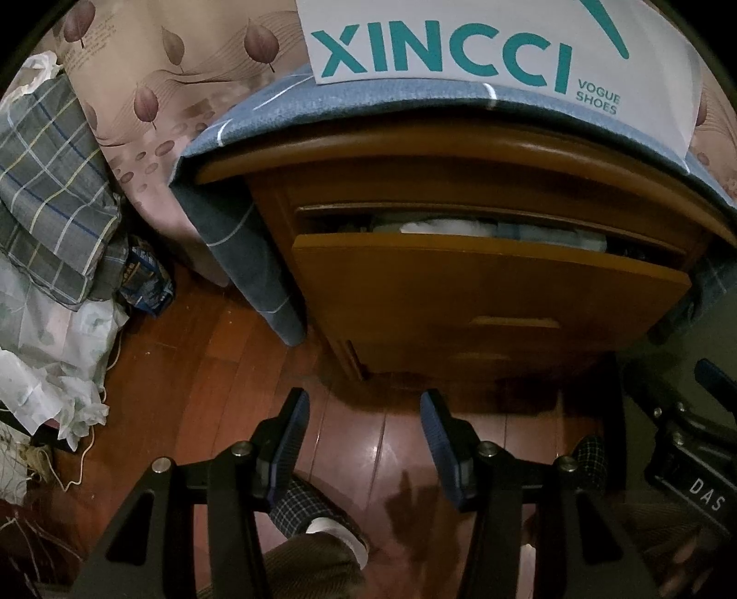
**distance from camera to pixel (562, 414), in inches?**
17.4 inches

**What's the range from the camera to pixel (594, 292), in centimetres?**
18.2 centimetres

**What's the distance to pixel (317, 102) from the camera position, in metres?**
0.097 metres

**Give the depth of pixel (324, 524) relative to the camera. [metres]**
0.341 metres

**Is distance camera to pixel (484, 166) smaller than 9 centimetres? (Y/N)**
N

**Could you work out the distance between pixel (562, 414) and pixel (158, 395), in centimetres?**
95.6 centimetres

